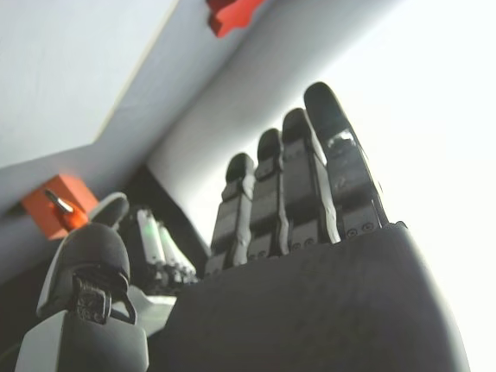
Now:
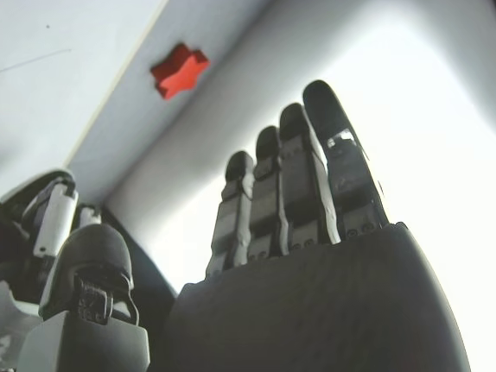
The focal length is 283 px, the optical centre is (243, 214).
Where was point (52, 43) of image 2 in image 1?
out of view
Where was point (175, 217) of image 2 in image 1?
[215, 176]
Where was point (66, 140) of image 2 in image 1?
[117, 77]
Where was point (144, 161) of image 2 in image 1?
[186, 116]
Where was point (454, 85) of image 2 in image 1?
out of view
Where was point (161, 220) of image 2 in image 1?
[200, 179]
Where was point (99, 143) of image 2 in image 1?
[147, 87]
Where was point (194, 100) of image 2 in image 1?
[243, 46]
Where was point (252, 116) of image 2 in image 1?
[306, 64]
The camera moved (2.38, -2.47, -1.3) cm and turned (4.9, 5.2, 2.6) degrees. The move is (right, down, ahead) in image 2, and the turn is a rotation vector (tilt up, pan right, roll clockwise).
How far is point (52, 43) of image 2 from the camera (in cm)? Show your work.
Match in image 1: out of view, so can't triangulate
Depth by eye ≈ 16.0 cm
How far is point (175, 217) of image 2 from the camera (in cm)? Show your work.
Match in image 1: (215, 176)
Lens distortion: small
Without the rotation = (215, 176) rotated by (-4.9, -5.2, -2.6) degrees = (188, 202)
Parallax in y = 202 − 217 = -15 px
Pixels from centre = 202 − 214 = -12 px
Depth = (focal length × move down − pixels from centre × move ahead) ÷ parallax = (283 × (-2.47) − (-12) × (-1.3)) ÷ (-15) = (-699.01 − 15.6) ÷ (-15) = -714.61 ÷ (-15) = 47.6 cm
